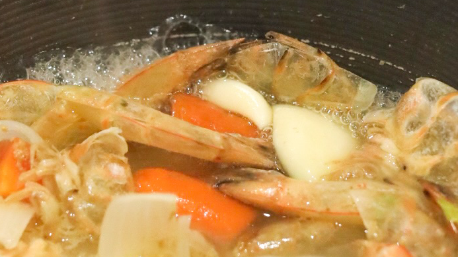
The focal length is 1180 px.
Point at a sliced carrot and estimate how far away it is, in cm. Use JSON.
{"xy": [199, 202], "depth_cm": 33.8}
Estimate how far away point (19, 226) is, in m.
0.326
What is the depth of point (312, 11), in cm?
38.4
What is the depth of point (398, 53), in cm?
37.5
